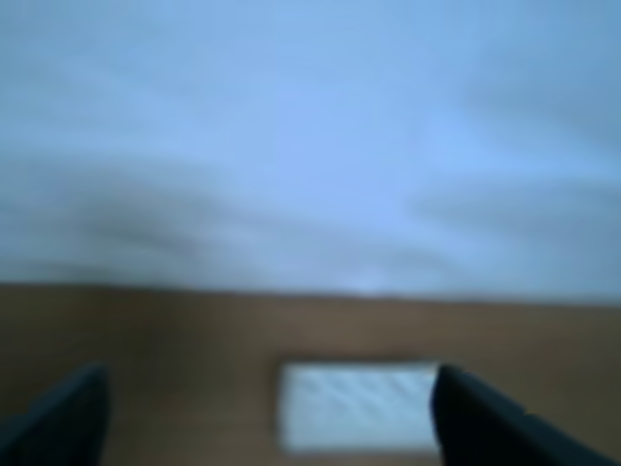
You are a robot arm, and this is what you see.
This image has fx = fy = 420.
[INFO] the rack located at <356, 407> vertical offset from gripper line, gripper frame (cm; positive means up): -23.7
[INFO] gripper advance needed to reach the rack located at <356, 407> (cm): 20.4
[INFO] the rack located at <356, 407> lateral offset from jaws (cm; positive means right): 7.4
